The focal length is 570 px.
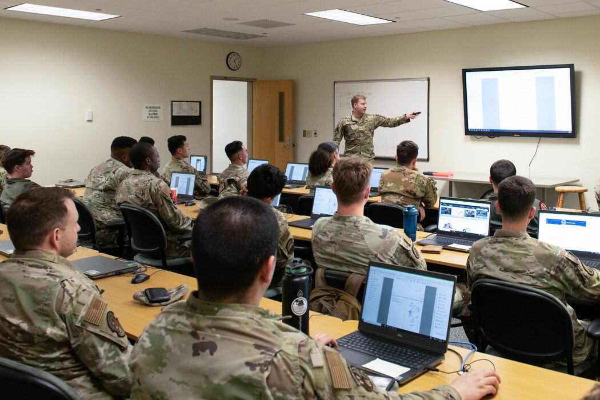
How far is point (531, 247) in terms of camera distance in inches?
98.1

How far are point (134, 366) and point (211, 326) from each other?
0.24 meters

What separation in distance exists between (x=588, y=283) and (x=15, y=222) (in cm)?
227

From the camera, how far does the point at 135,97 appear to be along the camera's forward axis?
29.1 ft

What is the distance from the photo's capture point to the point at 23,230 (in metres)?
1.94

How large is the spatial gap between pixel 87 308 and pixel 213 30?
7.22 meters

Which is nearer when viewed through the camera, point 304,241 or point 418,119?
point 304,241

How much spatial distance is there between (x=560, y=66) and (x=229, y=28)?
14.6ft

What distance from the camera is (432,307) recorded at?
1.92 metres

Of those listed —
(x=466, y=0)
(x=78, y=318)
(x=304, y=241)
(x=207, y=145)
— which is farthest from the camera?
(x=207, y=145)

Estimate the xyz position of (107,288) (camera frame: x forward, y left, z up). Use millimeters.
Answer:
(2760, 926, -427)

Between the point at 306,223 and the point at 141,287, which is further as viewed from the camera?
the point at 306,223

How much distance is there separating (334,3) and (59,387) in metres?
5.60

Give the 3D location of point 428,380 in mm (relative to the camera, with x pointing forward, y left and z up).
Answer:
(1786, -399, -560)

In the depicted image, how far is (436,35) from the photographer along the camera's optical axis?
324 inches

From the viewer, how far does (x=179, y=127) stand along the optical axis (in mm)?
9461

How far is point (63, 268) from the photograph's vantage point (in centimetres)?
188

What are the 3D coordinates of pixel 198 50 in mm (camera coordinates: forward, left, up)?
(9570, 1689, 2497)

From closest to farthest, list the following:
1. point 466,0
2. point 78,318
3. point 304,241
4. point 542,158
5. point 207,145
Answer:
1. point 78,318
2. point 304,241
3. point 466,0
4. point 542,158
5. point 207,145

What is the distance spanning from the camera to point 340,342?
79.9 inches

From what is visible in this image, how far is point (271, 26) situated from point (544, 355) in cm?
656

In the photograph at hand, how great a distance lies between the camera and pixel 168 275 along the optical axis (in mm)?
2992
